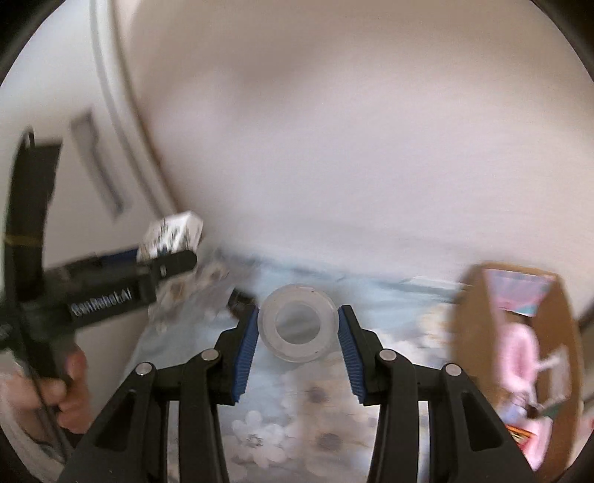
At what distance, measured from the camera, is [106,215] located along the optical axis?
0.900 feet

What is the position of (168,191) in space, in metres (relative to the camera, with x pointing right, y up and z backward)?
(-0.227, 0.110, -0.354)

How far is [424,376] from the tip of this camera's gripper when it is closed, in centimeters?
7.9

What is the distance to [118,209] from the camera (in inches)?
11.49

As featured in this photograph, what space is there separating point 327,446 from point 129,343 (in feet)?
1.269

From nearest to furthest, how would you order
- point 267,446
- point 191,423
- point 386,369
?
point 191,423 < point 386,369 < point 267,446

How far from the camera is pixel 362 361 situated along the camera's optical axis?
0.253ft

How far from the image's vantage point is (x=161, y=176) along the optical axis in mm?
333

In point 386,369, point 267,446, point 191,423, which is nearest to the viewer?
point 191,423

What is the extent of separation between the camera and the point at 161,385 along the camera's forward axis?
0.194 ft

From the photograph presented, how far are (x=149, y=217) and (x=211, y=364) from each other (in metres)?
0.380

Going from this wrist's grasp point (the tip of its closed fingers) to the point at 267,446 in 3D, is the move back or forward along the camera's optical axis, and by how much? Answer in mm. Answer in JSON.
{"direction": "forward", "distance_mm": 105}

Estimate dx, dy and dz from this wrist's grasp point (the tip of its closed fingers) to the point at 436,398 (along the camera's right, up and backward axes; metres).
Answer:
(0.048, -0.014, 0.072)

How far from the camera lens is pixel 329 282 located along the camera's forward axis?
13.84 inches

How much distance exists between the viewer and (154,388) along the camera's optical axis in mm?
58

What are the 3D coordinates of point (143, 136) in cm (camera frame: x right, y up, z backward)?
(-25.1, 19.2, -27.9)

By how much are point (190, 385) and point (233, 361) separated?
21 mm

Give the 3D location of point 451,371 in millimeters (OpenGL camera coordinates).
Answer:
(59, -44, -63)

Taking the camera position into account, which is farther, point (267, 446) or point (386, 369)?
point (267, 446)

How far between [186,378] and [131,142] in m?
0.389

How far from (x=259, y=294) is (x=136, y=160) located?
0.324 meters

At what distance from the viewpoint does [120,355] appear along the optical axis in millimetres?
308

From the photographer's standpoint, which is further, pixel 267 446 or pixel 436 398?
pixel 267 446

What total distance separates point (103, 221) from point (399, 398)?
41.5cm

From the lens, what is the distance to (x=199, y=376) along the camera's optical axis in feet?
0.211

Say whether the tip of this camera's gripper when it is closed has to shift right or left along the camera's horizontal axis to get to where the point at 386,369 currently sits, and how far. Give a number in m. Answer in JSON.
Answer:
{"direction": "right", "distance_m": 0.031}
